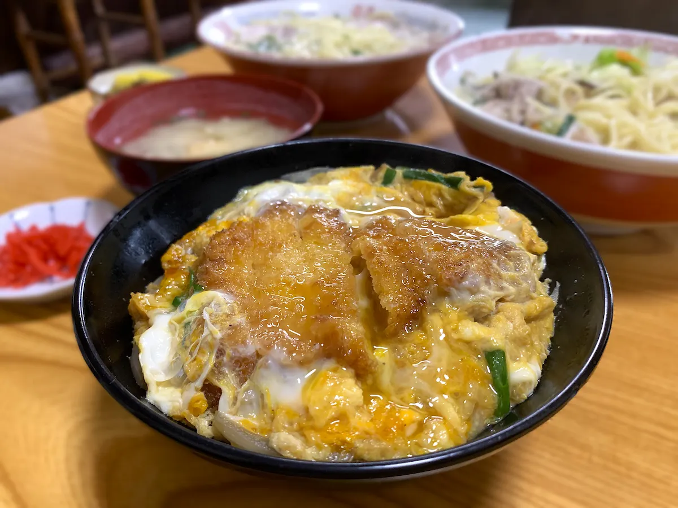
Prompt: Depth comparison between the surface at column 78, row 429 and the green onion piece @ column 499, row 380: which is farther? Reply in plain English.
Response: Comparing the surface at column 78, row 429 with the green onion piece @ column 499, row 380, the object at greater depth is the surface at column 78, row 429.

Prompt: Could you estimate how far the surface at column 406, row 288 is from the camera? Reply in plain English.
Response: The range from the camera to the surface at column 406, row 288 is 0.215 m.

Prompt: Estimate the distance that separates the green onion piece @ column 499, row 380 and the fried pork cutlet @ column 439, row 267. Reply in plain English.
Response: In the real scene, the green onion piece @ column 499, row 380 and the fried pork cutlet @ column 439, row 267 are separated by 0.037 m, point to point.

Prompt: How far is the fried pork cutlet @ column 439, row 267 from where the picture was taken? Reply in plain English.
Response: Looking through the camera, the fried pork cutlet @ column 439, row 267 is about 0.218 m away.

